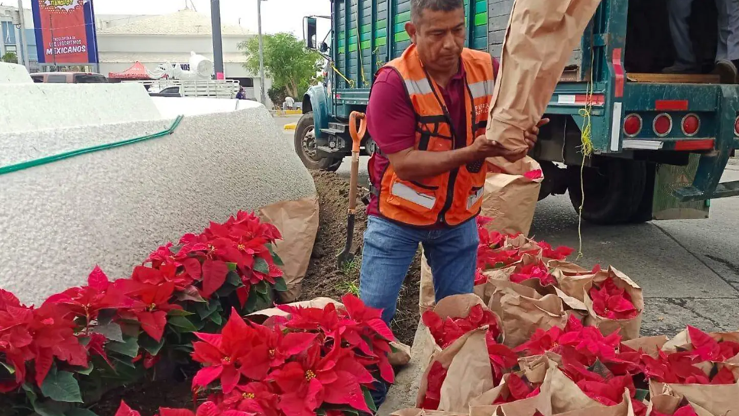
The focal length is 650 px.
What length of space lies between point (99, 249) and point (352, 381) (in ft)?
4.48

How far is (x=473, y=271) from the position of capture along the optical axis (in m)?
2.60

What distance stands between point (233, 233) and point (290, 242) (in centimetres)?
92

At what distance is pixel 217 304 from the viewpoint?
251 centimetres

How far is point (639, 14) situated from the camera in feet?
19.7

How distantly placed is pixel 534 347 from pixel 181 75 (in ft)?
70.5

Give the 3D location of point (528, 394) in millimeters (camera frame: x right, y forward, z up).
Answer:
(433, 1740, -509)

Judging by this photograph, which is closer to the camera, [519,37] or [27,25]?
[519,37]

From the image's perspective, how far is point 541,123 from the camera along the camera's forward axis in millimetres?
2273

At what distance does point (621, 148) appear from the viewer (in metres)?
4.31

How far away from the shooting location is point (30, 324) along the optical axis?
1.85 m

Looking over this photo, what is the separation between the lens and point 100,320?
2.07 metres

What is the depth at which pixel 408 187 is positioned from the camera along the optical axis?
2301mm

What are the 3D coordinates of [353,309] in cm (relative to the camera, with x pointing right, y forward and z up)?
(-5, 210, -33)

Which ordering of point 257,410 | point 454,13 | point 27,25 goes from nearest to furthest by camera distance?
point 257,410 < point 454,13 < point 27,25

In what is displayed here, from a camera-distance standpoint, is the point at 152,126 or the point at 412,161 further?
the point at 152,126

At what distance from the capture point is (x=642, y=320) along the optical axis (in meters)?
4.01

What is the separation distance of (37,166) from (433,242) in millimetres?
1543

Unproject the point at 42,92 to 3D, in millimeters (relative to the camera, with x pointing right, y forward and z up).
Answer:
(-1489, 3068, 524)

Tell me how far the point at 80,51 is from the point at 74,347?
3011 centimetres

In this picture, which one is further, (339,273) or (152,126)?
(339,273)

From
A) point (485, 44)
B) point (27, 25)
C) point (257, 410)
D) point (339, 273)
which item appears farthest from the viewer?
point (27, 25)

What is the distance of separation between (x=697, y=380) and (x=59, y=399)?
5.90 ft
